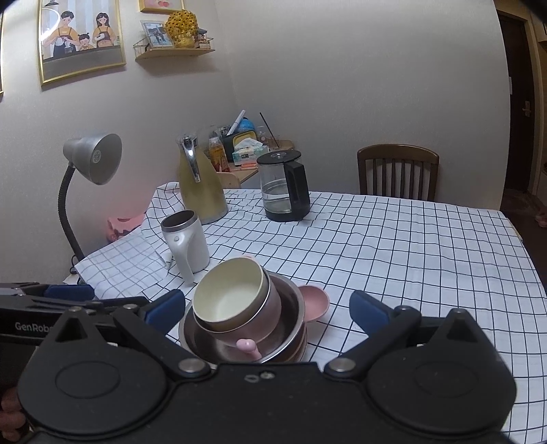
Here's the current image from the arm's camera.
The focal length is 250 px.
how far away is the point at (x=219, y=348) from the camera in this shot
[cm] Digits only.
36.5
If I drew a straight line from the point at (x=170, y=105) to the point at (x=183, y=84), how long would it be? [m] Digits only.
0.151
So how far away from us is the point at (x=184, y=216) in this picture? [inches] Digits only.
23.5
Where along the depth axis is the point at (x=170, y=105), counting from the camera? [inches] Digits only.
42.5
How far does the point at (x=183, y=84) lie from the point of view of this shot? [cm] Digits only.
111.3
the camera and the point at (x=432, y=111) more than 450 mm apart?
Yes.
